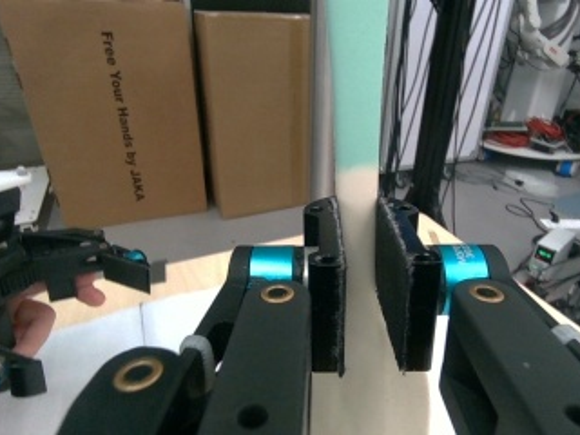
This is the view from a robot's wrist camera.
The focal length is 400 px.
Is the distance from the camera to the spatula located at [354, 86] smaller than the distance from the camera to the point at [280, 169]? Yes.
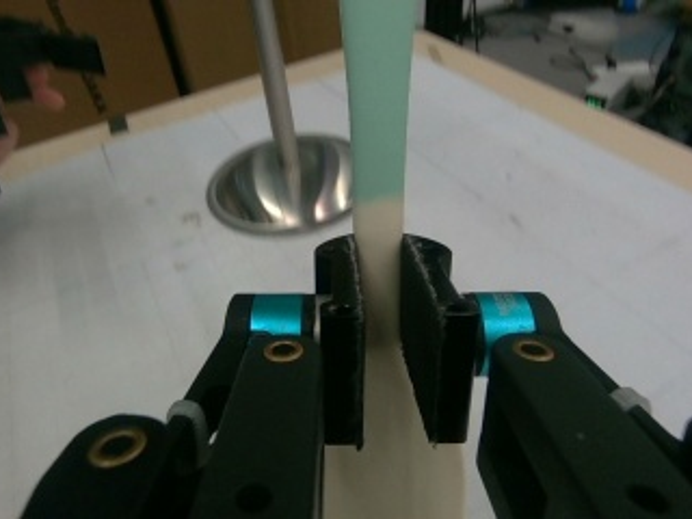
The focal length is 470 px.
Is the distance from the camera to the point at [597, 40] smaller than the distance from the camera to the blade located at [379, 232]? No.
